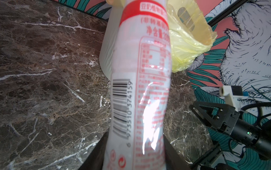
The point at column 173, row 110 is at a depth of 52.0 centimetres.
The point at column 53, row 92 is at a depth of 28.1 centimetres.
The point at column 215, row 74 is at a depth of 66.0 centimetres.
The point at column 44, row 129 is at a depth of 24.4 centimetres.
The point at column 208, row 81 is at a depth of 69.2 centimetres.
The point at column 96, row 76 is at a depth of 36.4 centimetres.
